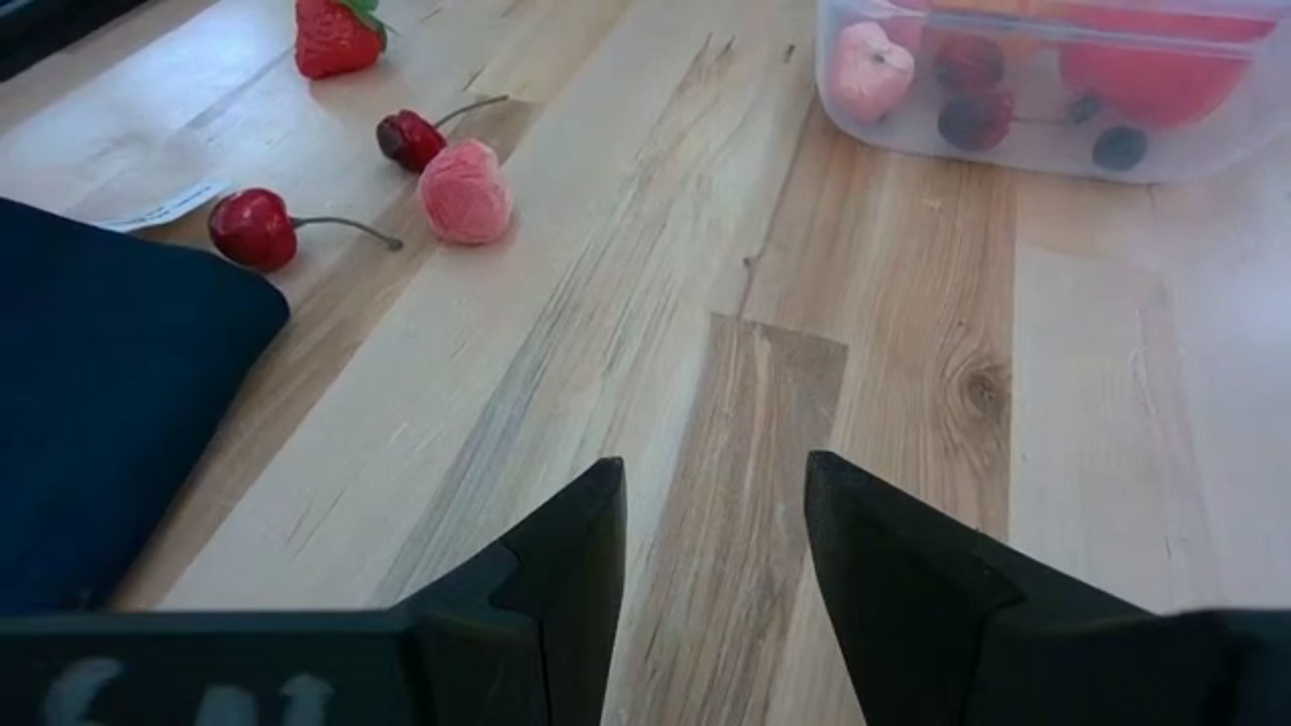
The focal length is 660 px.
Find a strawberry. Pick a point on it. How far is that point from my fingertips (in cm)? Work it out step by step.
Where the fingertips would meet: pixel (712, 483), depth ≈ 11.0 cm
Strawberry: pixel (343, 49), depth ≈ 26.2 cm
Forward = object depth - fingertip depth = 26.2 - 11.0 = 15.2 cm
Right of the fingertips ≈ -13.5 cm
Down from the fingertips ≈ -14.9 cm
Straight-line distance = √(forward² + right² + down²) = √(15.2² + (-13.5)² + (-14.9)²) = 25.2 cm
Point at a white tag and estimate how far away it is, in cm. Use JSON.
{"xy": [208, 190], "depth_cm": 21.4}
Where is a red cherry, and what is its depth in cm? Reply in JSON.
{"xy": [253, 224], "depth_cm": 19.1}
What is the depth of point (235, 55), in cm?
28.6
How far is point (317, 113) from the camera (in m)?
0.258
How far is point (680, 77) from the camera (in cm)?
27.2
